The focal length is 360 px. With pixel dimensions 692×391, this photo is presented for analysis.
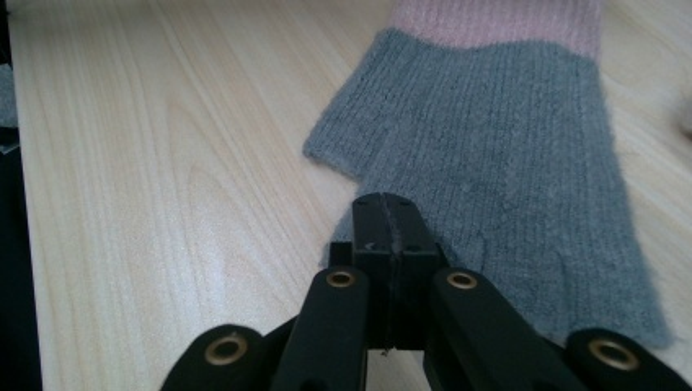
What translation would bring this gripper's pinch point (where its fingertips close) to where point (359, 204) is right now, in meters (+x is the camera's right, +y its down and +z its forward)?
(-0.005, -0.004, -0.017)

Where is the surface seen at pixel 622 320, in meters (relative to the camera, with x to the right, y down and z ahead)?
(0.072, 0.033, 0.092)

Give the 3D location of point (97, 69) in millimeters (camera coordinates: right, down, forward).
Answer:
(-126, -64, 179)

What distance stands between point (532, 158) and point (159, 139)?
0.145m

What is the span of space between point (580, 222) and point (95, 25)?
0.827 ft

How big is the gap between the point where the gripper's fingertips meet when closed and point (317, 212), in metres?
0.025

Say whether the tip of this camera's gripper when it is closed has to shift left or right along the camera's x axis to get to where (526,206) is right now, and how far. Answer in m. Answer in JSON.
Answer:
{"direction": "right", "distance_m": 0.039}

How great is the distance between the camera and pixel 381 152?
0.407 feet

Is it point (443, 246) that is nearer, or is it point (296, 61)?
point (443, 246)

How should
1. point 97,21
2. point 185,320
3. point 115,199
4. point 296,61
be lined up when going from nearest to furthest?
point 185,320 < point 115,199 < point 296,61 < point 97,21

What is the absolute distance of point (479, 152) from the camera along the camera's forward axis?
104 mm

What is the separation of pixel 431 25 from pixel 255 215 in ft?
0.381

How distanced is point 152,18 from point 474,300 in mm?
216

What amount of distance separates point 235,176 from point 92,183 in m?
0.063

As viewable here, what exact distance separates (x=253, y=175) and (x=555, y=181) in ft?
0.347

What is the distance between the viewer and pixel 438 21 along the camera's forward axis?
0.163 meters

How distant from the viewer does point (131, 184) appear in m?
0.144

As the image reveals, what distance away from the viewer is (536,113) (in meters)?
0.128

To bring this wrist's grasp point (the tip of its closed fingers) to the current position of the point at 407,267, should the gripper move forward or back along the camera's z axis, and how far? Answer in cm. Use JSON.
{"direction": "back", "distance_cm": 3.9}

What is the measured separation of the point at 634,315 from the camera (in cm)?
9.8

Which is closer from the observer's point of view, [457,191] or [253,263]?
[457,191]

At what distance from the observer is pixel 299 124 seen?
0.147m

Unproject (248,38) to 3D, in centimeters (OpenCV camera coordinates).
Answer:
(-4.8, -7.8, 17.5)

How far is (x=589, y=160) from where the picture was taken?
4.76 inches

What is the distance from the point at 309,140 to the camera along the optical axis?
0.139 meters

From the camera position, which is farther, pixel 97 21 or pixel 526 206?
pixel 97 21

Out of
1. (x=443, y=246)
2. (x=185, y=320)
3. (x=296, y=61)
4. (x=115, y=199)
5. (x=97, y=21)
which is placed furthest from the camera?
(x=97, y=21)
